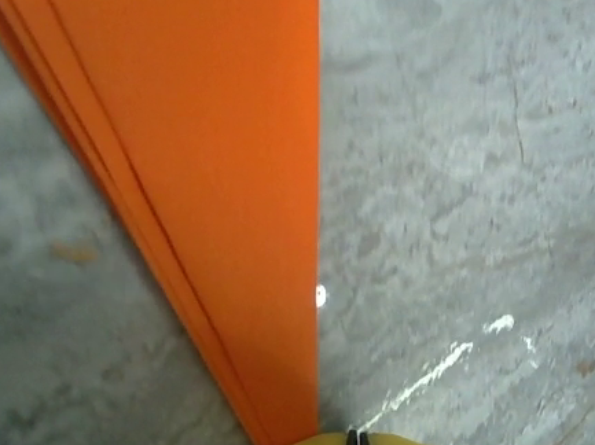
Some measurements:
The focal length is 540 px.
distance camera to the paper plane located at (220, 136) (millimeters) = 67
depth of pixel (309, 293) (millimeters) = 79
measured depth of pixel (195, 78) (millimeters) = 64
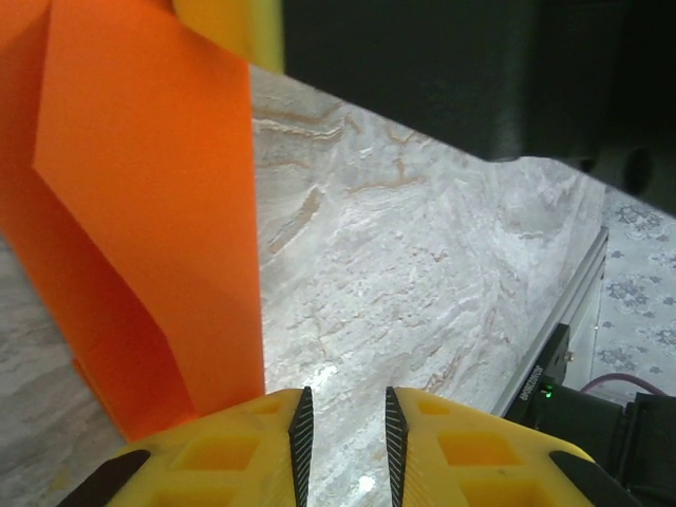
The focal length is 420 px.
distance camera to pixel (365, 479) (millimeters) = 170
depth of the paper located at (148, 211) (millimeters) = 83
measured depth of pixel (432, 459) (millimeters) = 61
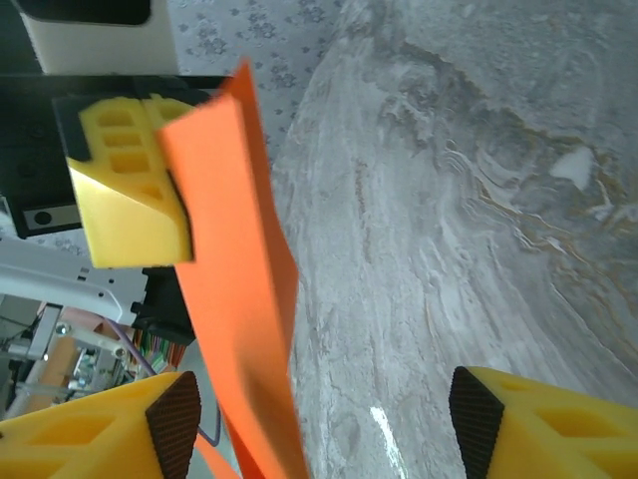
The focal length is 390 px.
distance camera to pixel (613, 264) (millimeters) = 153
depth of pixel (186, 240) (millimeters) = 103
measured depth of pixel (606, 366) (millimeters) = 145
